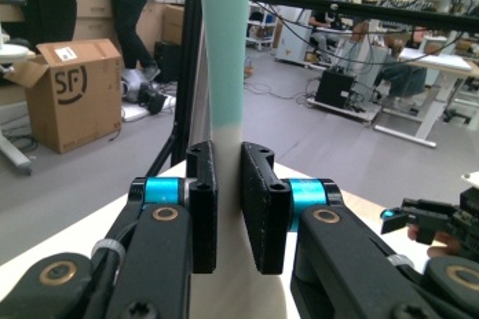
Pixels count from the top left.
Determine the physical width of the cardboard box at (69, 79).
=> Approximately 61.6 centimeters
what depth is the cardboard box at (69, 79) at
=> Approximately 168.3 centimeters
